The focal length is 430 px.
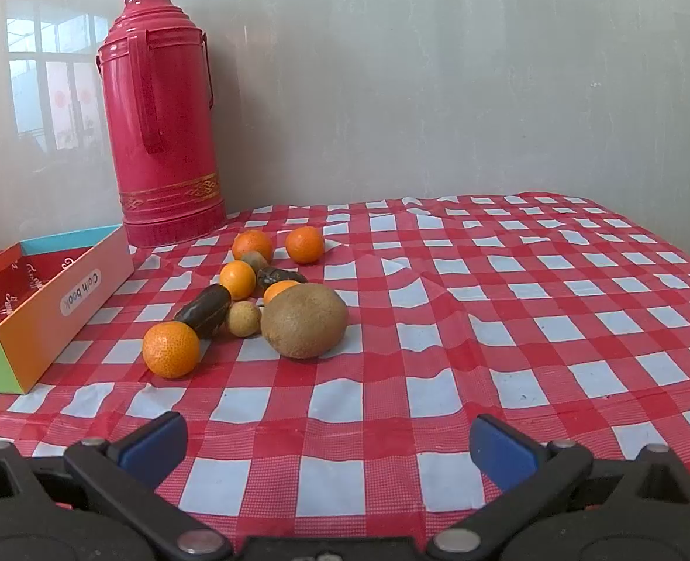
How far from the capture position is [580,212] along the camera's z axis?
1.856 feet

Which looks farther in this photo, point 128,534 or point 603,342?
point 603,342

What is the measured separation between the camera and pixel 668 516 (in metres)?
0.050

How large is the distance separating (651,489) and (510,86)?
670 millimetres

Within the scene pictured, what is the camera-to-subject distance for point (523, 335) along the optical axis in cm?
28.7

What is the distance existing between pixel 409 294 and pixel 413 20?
461mm

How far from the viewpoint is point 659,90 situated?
586 millimetres

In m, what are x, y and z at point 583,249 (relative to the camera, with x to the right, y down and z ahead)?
(0.263, -0.038, 0.431)

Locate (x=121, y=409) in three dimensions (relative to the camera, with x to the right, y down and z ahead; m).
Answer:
(-0.137, 0.077, 0.232)

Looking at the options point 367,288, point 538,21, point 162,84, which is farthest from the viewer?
point 538,21

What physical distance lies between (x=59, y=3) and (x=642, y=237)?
0.975 m

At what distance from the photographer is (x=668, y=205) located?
26.30 inches

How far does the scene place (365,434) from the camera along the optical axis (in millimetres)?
212

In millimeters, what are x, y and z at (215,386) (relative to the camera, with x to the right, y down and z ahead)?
(-81, 66, 259)

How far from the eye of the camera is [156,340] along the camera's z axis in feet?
0.853

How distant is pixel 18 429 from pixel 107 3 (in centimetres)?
67.1

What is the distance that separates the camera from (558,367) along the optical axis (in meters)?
0.247

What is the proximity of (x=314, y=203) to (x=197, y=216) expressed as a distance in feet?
0.654

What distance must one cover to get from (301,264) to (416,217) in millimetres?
163

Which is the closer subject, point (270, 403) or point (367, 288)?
point (270, 403)

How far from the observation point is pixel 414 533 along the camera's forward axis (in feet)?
0.504

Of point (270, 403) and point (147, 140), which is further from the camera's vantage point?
point (147, 140)

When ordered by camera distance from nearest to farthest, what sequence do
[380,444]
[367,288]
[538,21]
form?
[380,444]
[367,288]
[538,21]
